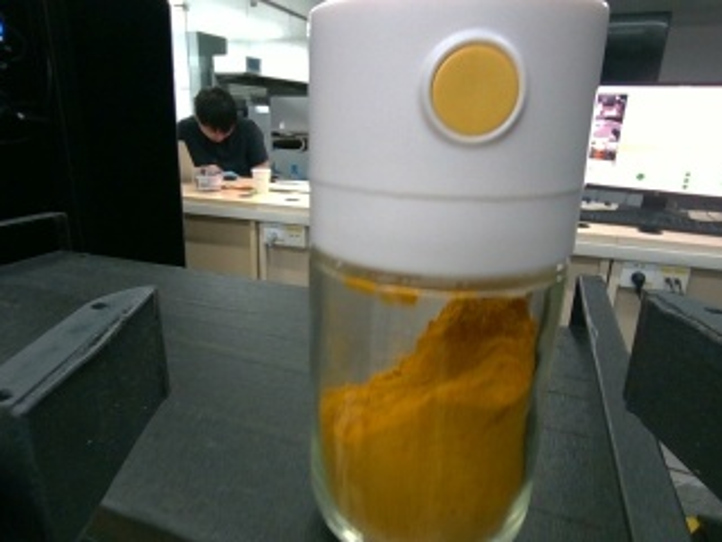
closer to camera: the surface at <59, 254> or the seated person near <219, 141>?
the surface at <59, 254>
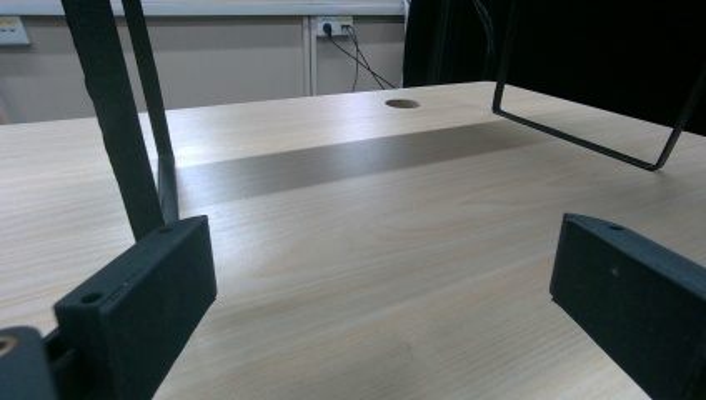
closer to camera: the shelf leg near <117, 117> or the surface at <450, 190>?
the shelf leg near <117, 117>
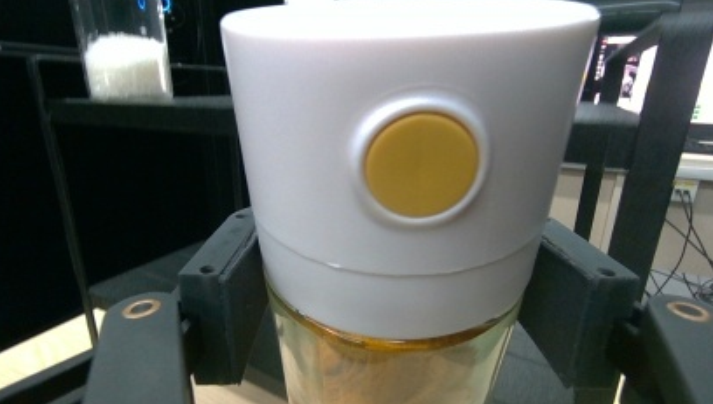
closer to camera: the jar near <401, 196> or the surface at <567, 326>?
the jar near <401, 196>
